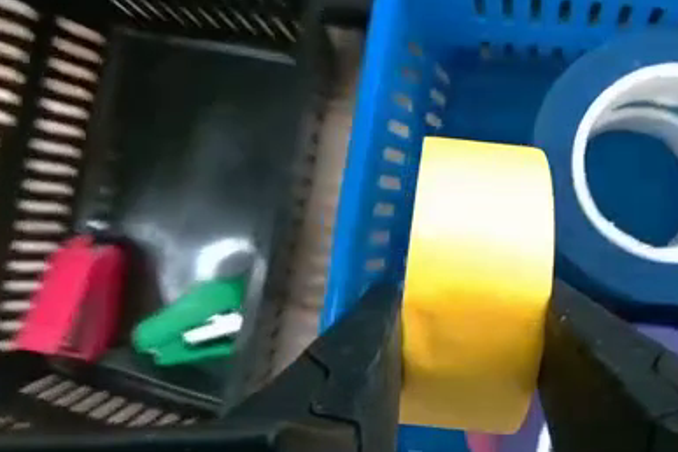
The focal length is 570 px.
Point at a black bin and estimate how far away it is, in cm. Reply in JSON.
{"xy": [6, 18], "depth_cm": 16.7}
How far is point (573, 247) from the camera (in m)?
0.12
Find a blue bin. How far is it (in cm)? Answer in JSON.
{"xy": [381, 151], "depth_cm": 13.6}
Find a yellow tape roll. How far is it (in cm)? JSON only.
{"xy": [473, 282], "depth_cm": 9.2}
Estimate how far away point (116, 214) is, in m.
0.20
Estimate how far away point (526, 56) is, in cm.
16.4
